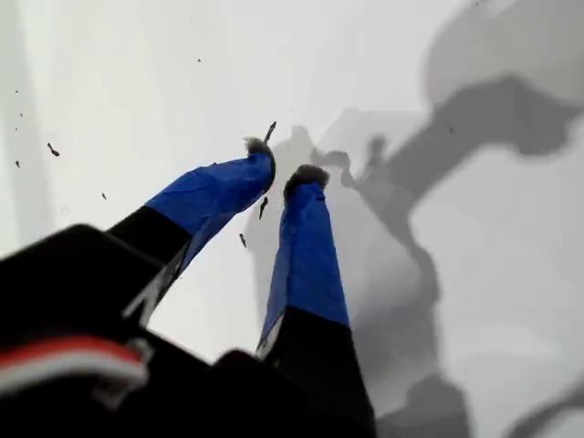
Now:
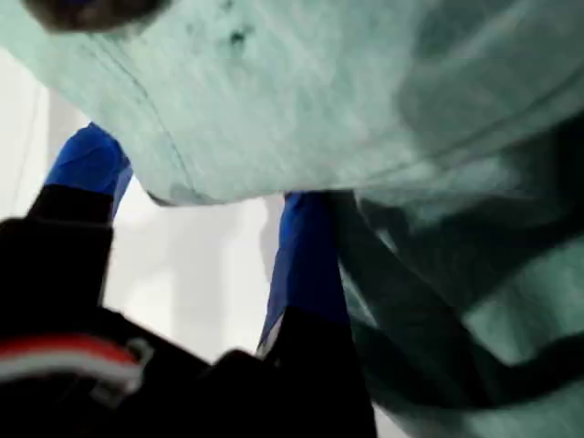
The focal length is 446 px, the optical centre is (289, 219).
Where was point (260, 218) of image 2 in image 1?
out of view
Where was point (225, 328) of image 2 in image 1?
out of view
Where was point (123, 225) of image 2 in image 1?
out of view
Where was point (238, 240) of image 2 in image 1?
out of view
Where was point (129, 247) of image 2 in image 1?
out of view
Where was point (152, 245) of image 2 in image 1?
out of view
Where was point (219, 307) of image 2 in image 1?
out of view
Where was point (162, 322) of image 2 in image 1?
out of view
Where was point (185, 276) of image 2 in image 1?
out of view
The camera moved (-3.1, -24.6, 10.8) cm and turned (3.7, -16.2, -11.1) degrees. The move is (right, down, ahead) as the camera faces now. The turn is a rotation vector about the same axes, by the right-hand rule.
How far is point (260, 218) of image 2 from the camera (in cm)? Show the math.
In image 1: out of view, so can't triangulate
Depth by eye ≈ 16.9 cm
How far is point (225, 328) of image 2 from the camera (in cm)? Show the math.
In image 1: out of view, so can't triangulate
Depth by eye ≈ 18.4 cm
